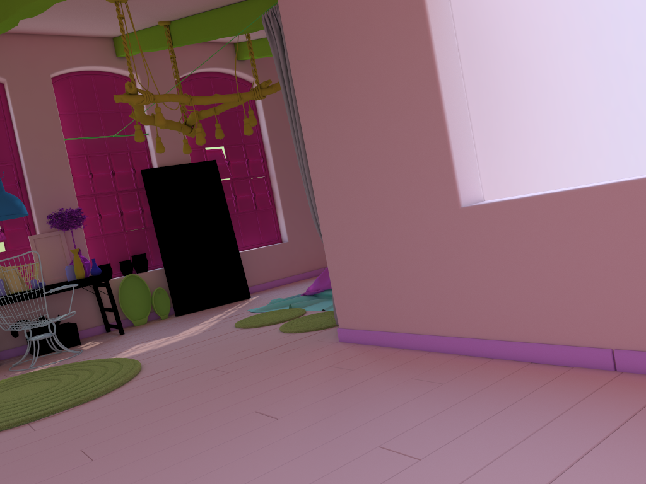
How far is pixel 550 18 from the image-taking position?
4.26m

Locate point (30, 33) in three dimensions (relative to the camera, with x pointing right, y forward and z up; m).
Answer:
(-3.87, 7.41, 2.85)

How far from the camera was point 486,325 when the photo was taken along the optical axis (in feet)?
11.1

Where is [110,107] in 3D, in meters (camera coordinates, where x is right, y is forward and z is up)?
(-3.13, 8.22, 2.07)

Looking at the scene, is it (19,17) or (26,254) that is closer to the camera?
(19,17)

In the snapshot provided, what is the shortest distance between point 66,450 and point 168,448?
0.70 metres

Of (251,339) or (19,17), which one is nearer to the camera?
(19,17)

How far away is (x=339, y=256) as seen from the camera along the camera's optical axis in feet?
14.3

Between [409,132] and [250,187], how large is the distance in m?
6.25

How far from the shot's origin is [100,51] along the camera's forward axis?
798 cm

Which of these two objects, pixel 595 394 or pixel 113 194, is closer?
pixel 595 394

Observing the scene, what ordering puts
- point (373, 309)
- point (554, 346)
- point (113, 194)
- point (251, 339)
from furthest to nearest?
point (113, 194), point (251, 339), point (373, 309), point (554, 346)

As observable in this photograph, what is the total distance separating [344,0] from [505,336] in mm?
2444

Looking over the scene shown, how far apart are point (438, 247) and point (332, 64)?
154 centimetres

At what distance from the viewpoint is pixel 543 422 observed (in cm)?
235

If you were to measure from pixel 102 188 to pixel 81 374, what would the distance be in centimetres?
386

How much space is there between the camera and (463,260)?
11.2 feet

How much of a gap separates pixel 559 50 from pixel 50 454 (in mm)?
4440

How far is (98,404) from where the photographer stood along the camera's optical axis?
4.01 meters

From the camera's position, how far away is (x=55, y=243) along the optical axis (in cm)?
739

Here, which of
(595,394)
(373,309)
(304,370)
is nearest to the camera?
(595,394)

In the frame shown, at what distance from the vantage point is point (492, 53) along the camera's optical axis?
3785 millimetres

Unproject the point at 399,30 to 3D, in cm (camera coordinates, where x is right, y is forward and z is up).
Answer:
(47, 348, 136)
